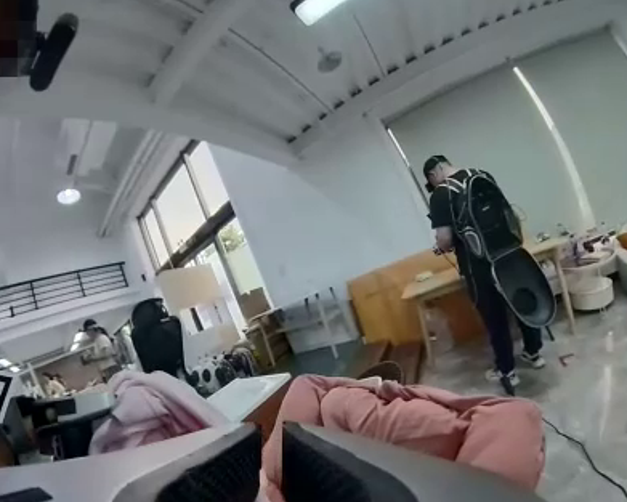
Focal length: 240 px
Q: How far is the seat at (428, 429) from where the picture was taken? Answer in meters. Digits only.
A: 0.33
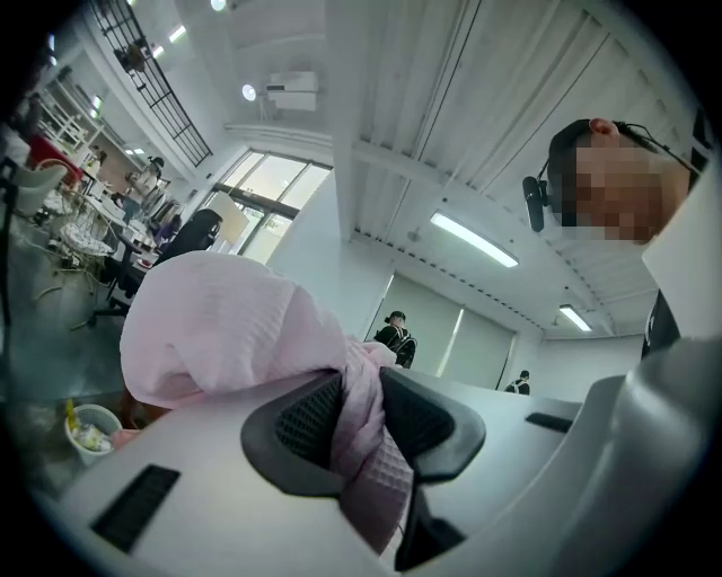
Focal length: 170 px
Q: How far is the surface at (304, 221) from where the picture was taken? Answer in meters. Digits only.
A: 3.52
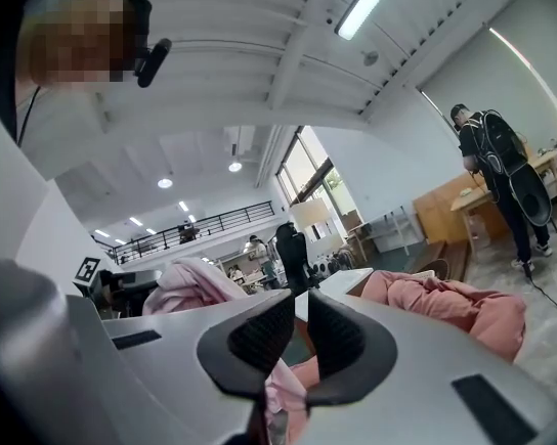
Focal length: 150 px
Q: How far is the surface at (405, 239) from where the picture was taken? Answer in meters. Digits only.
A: 2.25
